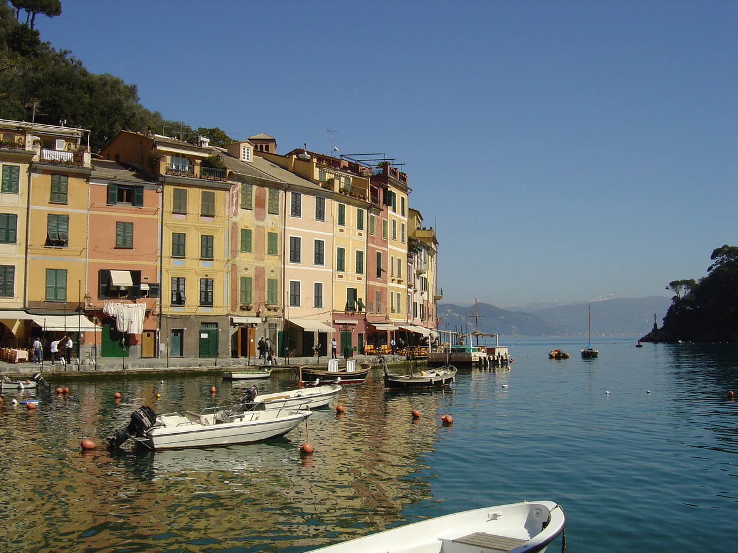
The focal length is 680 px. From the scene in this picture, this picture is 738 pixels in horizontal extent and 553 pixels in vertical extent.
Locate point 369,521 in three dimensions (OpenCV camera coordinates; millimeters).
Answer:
(19, 5023, 13914)

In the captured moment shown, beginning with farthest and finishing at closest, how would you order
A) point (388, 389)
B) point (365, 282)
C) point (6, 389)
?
point (365, 282), point (388, 389), point (6, 389)

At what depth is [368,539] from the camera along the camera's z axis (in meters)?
10.3

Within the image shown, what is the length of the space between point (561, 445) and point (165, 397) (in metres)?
19.1

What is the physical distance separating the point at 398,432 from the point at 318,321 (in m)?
29.5

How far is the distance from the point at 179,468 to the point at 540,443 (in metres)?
12.2

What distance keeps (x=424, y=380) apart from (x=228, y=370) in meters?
12.6

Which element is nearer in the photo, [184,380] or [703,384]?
[184,380]

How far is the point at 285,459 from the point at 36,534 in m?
8.13

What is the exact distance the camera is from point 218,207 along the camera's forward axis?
159ft

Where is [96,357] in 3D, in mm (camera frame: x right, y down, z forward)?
(-16635, 4932, 41406)

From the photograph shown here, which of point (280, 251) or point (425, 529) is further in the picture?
point (280, 251)

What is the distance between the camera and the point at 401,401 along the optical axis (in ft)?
116

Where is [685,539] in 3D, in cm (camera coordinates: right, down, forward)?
(627, 522, 1345)

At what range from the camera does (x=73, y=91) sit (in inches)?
2591

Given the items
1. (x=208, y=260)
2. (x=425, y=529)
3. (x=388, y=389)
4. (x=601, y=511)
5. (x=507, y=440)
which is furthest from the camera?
(x=208, y=260)

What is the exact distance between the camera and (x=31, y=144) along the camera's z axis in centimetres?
4269

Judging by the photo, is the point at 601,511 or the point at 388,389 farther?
the point at 388,389

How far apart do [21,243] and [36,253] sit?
42.1 inches

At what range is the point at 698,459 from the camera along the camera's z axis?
69.2 ft

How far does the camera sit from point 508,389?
1745 inches

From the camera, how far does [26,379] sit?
3506cm

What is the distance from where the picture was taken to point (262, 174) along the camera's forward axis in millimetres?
52188
